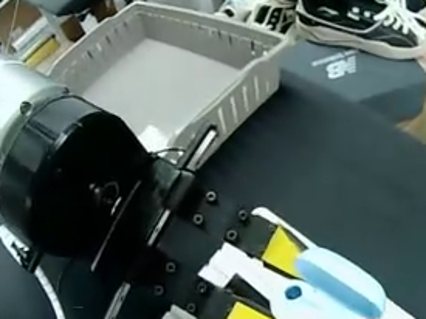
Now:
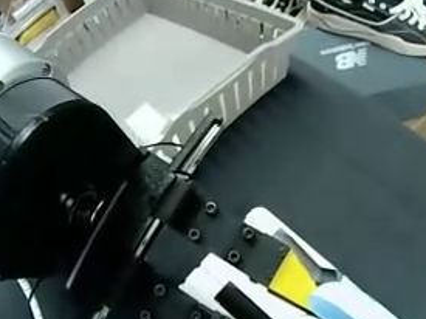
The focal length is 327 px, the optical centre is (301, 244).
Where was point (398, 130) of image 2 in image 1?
[391, 132]
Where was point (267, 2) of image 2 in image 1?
[258, 19]
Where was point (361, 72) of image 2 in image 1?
[352, 79]
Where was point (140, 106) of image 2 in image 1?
[146, 126]
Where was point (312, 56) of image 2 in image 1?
[303, 68]
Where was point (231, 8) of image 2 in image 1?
[224, 29]
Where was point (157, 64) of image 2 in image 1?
[159, 85]
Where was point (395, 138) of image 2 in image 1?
[388, 139]
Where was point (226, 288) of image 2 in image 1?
[232, 280]
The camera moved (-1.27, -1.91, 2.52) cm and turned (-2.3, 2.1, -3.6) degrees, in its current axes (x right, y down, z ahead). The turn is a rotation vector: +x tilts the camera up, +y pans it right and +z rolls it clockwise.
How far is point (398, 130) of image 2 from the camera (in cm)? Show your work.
In image 1: (391, 132)
Lens distortion: too large to triangulate
Depth ≈ 34.6 cm
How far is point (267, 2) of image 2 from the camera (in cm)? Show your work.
In image 1: (258, 19)
Lens distortion: too large to triangulate
Depth ≈ 60.5 cm
